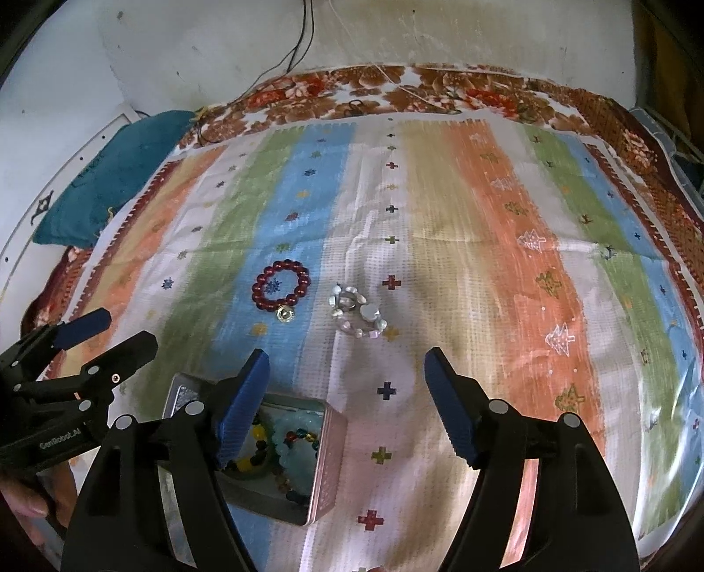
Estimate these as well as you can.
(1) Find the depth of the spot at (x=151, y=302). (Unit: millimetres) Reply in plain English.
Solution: The z-distance from the camera to the spot at (x=151, y=302) is 325 mm.
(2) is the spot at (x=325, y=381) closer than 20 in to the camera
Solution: yes
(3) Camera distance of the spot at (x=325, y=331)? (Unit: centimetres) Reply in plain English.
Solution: The estimated depth of the spot at (x=325, y=331) from the camera is 26.5 cm.
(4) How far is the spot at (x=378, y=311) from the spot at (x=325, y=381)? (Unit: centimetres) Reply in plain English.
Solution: The distance separating the spot at (x=378, y=311) and the spot at (x=325, y=381) is roughly 8.5 cm.
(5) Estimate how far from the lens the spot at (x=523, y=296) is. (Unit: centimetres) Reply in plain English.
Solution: The distance from the camera to the spot at (x=523, y=296) is 24.7 cm.
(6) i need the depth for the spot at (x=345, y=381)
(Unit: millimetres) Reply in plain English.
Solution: The spot at (x=345, y=381) appears at a camera distance of 233 mm.
